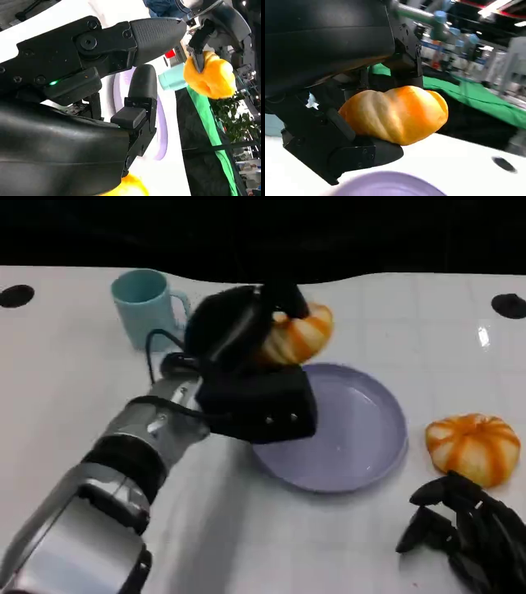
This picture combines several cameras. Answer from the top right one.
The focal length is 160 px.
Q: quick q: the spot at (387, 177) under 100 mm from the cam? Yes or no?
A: No
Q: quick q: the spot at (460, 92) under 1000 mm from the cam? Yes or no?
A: Yes
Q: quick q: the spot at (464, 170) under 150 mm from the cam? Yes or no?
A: No
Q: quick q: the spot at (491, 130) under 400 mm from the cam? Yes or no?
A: No
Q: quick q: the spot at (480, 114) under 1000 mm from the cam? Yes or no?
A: Yes
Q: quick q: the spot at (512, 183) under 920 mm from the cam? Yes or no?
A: Yes
